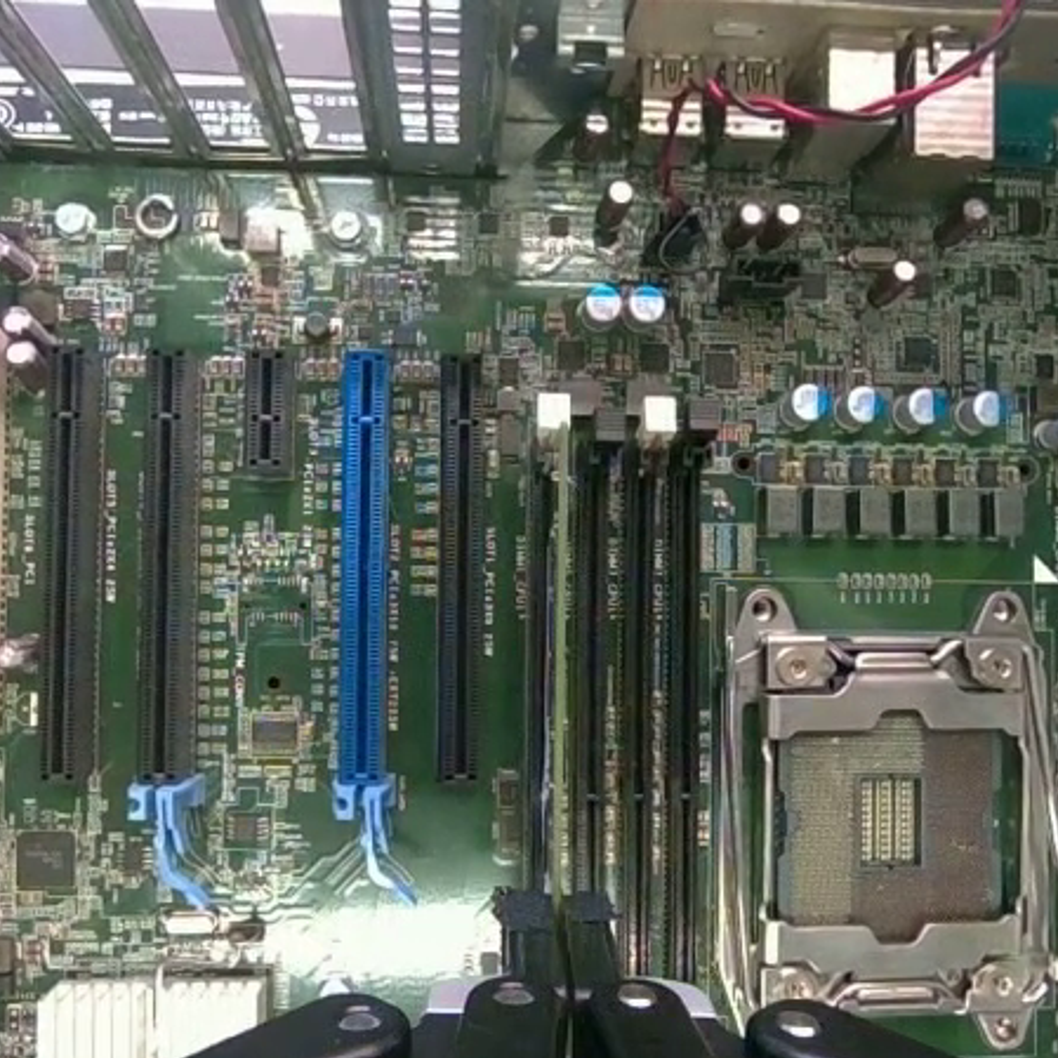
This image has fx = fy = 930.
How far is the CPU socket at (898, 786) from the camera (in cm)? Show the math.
Physical size: about 8.3 cm
Endpoints: (894, 1012), (902, 635)
Size in the image = sqrt((902 - 894)^2 + (1012 - 635)^2) = 377 px
Depth = focal length * physical size / size in the image = 930 * 8.3 / 377 = 20.5 cm
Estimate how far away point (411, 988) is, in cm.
19.9
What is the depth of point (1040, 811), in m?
0.208
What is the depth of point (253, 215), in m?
0.202
